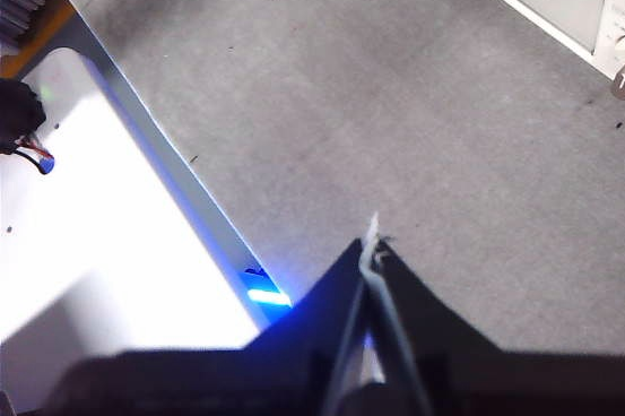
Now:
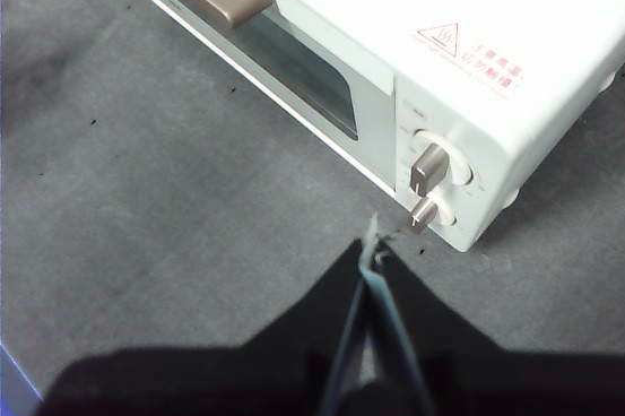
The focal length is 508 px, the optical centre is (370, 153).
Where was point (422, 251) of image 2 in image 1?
[619, 125]
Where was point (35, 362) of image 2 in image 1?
[238, 212]
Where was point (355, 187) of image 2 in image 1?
[539, 53]
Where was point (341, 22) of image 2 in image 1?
out of view
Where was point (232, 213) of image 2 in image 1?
[405, 82]
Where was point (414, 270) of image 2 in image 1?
[608, 145]
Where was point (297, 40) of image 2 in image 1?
out of view
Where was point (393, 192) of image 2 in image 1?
[590, 55]
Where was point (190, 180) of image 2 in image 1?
[363, 50]
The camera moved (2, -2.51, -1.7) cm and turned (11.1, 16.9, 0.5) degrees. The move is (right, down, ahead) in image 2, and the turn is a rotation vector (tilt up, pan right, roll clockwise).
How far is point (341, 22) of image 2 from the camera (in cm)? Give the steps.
Same point in image 1: out of view, so can't triangulate
Depth by eye ≈ 22.9 cm
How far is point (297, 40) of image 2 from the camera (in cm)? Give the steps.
Same point in image 1: out of view, so can't triangulate
Depth by eye ≈ 28.0 cm
